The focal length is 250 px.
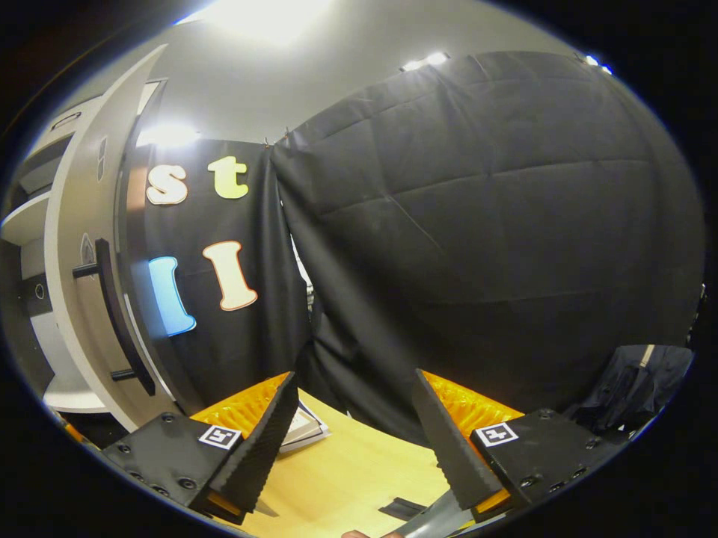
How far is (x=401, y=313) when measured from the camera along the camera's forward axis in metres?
0.762

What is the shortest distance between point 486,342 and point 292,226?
95.2 centimetres

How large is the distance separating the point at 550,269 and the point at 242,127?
1743 mm

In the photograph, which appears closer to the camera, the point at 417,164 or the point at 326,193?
the point at 417,164

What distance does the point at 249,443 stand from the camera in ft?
0.195

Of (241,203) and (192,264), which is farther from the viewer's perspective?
(241,203)

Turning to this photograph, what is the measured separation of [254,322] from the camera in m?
0.910

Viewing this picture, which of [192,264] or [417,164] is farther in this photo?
[192,264]

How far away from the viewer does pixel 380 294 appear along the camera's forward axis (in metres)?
0.806

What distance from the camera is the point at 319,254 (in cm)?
97.3

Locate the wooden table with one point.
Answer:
(353,479)

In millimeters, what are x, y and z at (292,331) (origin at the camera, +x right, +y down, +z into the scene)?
(-304, 321, 1013)

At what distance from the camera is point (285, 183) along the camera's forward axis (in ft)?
3.503

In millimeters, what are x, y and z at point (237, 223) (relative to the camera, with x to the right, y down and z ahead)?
(-553, -242, 966)

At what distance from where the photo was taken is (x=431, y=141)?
0.586 m

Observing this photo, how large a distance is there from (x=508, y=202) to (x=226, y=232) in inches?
41.16

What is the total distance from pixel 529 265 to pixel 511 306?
5.14 inches

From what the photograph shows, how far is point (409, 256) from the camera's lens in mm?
694
